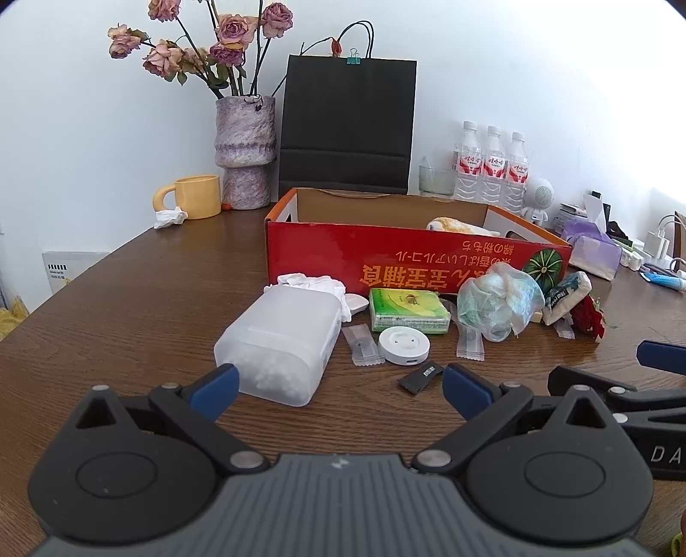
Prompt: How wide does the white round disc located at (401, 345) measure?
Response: 1.6 inches

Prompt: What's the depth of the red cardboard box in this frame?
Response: 11.1 inches

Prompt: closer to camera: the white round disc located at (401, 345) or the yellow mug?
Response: the white round disc

